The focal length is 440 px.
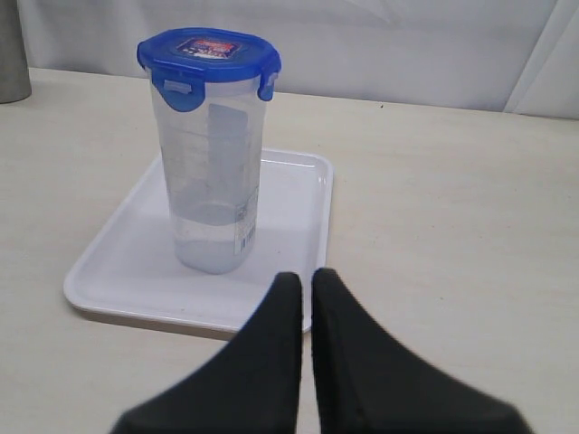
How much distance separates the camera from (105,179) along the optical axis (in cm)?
48.3

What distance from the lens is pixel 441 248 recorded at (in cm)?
43.4

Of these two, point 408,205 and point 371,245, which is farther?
point 408,205

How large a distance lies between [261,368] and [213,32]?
0.938 ft

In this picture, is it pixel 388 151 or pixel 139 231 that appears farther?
pixel 388 151

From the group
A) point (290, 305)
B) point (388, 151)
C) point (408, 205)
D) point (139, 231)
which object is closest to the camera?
point (290, 305)

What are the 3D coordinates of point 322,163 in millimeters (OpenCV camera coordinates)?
(40, -43, 532)

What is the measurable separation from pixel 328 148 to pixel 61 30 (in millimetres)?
460

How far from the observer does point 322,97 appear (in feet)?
2.389

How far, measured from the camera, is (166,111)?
282 millimetres

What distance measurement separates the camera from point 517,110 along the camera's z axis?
2.338 ft

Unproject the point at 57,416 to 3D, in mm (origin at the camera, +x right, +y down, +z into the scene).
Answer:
(-140, 132, 273)

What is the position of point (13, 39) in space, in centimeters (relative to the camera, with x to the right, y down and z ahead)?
(-35.2, -20.4, 57.3)

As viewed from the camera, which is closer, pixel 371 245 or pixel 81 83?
pixel 371 245

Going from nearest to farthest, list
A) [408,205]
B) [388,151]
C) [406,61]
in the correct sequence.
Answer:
[408,205] < [388,151] < [406,61]

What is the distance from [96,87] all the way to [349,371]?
0.713 metres

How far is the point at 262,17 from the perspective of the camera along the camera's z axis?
0.663 meters

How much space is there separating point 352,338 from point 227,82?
208mm

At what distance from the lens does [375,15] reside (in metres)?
0.650

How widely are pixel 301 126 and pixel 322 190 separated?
168 millimetres

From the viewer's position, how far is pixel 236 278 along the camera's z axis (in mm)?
378

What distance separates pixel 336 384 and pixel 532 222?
48.3 centimetres

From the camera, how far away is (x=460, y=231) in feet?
1.504
